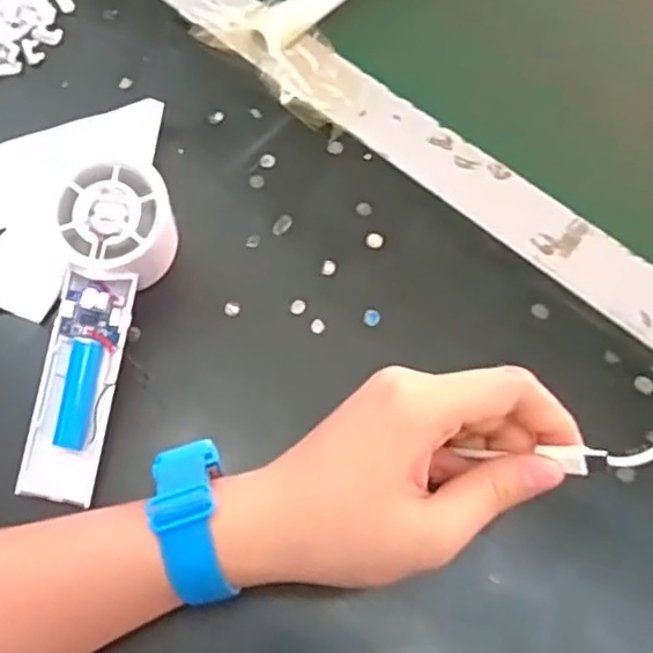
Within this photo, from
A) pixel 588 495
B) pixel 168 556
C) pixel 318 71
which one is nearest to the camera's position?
pixel 168 556

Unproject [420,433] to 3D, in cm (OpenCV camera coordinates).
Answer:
(3.0, 3.6, 25.8)

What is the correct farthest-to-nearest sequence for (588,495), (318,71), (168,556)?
1. (318,71)
2. (588,495)
3. (168,556)

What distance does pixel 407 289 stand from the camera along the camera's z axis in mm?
370

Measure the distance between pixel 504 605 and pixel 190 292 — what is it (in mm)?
195

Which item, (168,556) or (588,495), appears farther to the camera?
(588,495)

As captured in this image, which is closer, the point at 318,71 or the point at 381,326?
the point at 381,326

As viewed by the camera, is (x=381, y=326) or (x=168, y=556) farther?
(x=381, y=326)

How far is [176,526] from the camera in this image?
0.844ft

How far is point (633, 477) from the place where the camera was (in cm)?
34.4

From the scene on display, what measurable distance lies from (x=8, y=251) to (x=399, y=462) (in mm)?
233

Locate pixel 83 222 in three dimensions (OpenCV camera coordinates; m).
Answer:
(-0.113, -0.048, 0.318)

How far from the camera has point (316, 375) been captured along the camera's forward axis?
35.2 cm

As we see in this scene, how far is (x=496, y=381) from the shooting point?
26.7 centimetres

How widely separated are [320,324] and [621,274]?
0.487 ft

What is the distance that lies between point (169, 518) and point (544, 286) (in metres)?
0.219

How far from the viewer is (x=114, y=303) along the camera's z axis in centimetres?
32.3

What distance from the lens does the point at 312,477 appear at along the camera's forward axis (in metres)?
0.262

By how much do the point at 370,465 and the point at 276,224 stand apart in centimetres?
16.3

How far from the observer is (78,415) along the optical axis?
31.4 centimetres

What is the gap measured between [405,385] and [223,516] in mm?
81

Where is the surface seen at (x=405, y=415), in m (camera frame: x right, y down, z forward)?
(0.025, 0.030, 0.258)

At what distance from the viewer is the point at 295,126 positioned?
0.403 meters
